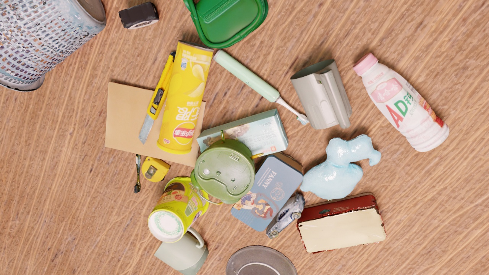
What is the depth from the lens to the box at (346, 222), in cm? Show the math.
Edges: (299, 233), (381, 215)
Real size parallel to the image plane ≈ 17.2 cm
Apparent size = √((381 - 299)² + (233 - 215)²) = 84 px
Focal length ≈ 350 px
Depth = focal length × real size / apparent size = 350 × 17.2 / 84 = 71.7 cm
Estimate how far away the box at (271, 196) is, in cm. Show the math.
Edges: (291, 157), (246, 224)
Real size parallel to the image plane ≈ 16.9 cm
Apparent size = √((291 - 246)² + (224 - 157)²) = 81 px
Depth = focal length × real size / apparent size = 350 × 16.9 / 81 = 73.0 cm
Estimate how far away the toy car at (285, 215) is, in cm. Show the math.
Edges: (303, 196), (269, 237)
Real size parallel to the image plane ≈ 11.6 cm
Apparent size = √((303 - 269)² + (237 - 196)²) = 53 px
Depth = focal length × real size / apparent size = 350 × 11.6 / 53 = 76.6 cm
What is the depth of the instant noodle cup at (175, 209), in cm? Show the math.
Edges: (196, 189), (153, 235)
Real size parallel to the image plane ≈ 13.8 cm
Apparent size = √((196 - 153)² + (235 - 189)²) = 63 px
Depth = focal length × real size / apparent size = 350 × 13.8 / 63 = 76.7 cm
